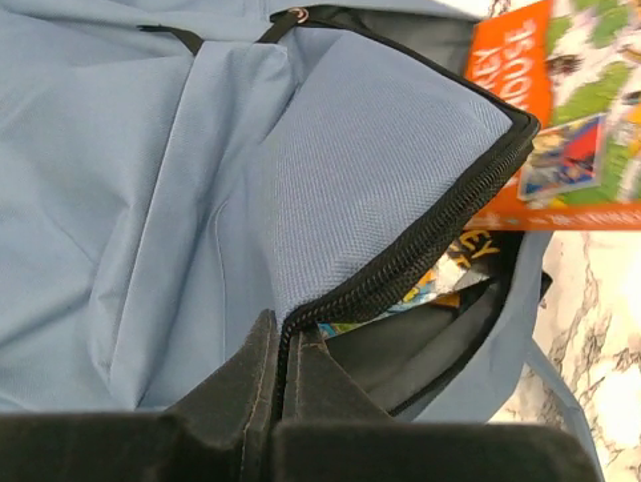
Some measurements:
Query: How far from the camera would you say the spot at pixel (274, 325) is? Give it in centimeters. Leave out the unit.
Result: 13.0
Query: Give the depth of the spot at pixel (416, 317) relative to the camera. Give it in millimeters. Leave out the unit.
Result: 296
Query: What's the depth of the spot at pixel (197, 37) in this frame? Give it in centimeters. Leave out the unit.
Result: 28.9
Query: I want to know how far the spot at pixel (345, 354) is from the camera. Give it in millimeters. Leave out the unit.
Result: 284
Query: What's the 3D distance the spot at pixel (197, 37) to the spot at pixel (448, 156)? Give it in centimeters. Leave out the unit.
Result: 18.1
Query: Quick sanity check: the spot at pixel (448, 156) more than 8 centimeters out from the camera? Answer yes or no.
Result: yes
